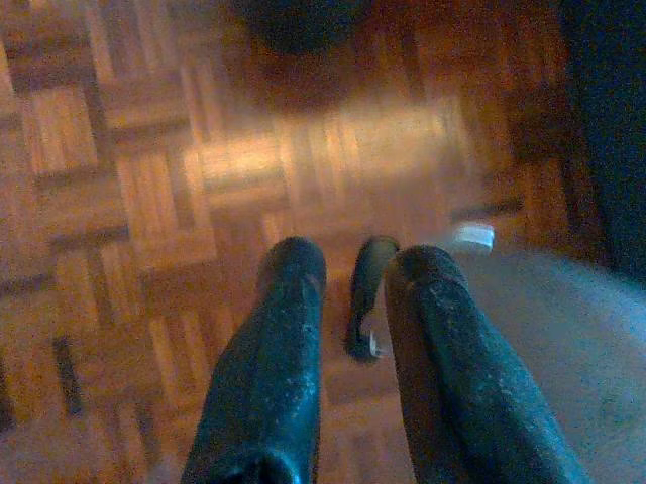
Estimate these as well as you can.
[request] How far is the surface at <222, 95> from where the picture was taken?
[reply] Approximately 0.619 m.
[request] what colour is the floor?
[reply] the floor is a warm brown.
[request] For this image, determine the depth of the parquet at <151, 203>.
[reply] Approximately 0.618 m.
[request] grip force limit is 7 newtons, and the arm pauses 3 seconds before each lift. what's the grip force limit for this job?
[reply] 7 newtons
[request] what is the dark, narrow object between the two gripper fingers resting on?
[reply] the wooden floor
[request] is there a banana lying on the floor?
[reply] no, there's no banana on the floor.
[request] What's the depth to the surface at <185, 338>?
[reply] Approximately 0.626 m.
